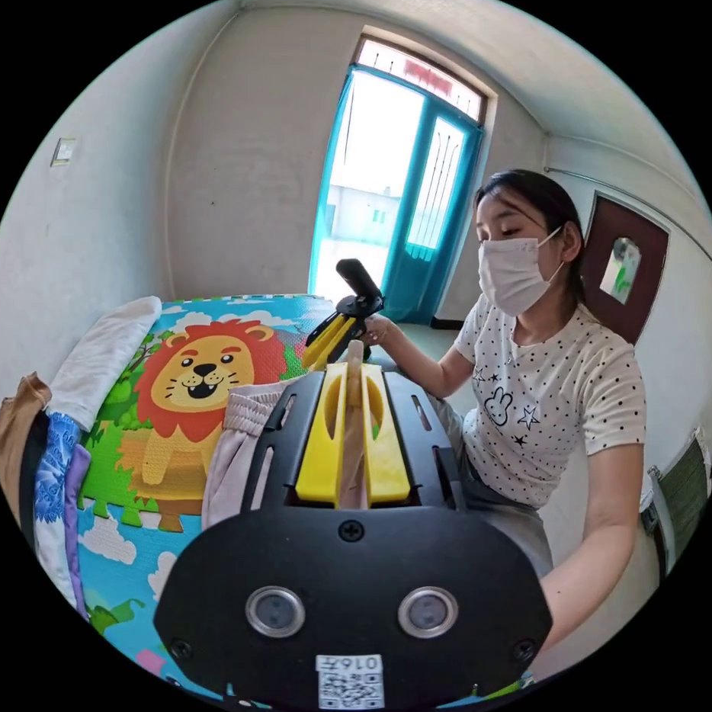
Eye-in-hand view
| pixel x=260, y=403 observed depth | 37.9 cm. |
| pixel x=190, y=406 distance from viewpoint | 35.2 cm. |
| distant one of pixel x=268, y=185, pixel x=222, y=289 | Pixel x=222, y=289. |
| pixel x=290, y=349 camera distance | 55.0 cm. |
| estimated depth of pixel x=306, y=252 | 155.8 cm. |
| pixel x=329, y=213 observed depth | 153.0 cm. |
